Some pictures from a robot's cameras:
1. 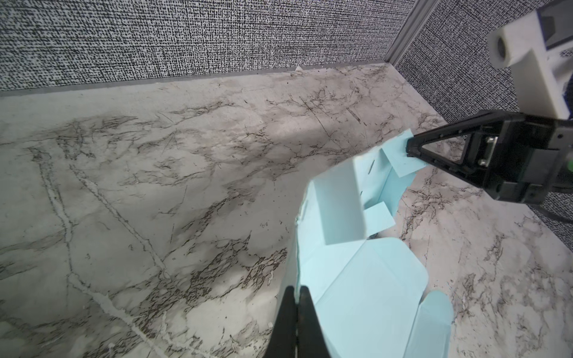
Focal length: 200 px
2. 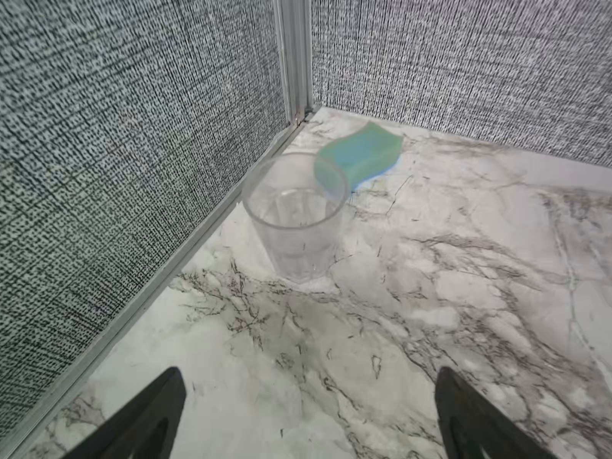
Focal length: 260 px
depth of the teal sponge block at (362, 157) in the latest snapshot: 31.7 cm
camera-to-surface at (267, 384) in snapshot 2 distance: 20.1 cm
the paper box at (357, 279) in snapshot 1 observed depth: 25.8 cm
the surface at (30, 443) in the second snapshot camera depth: 18.5 cm
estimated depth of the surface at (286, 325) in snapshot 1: 6.9 cm
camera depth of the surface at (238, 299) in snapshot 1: 21.5 cm
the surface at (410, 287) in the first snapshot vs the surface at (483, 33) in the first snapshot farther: the surface at (483, 33) in the first snapshot
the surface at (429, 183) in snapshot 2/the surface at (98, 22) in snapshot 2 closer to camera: the surface at (98, 22) in snapshot 2
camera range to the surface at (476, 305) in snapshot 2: 23.1 cm
